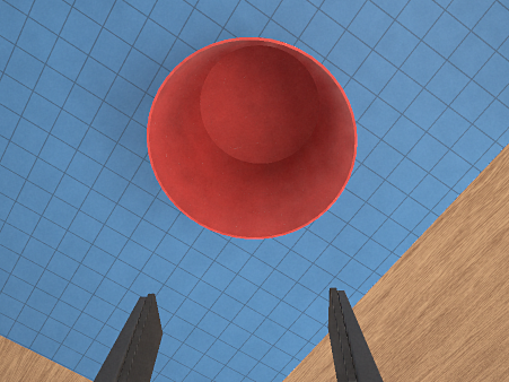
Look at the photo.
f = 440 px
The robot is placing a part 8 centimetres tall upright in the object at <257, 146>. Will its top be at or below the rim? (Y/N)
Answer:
Y.
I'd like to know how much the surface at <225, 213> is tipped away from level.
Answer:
85 degrees.
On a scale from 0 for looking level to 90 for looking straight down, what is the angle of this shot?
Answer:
66 degrees.
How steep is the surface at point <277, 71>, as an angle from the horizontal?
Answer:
0 degrees.
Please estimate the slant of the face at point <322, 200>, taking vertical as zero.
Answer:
5 degrees.
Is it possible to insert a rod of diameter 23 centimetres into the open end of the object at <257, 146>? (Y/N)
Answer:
N.
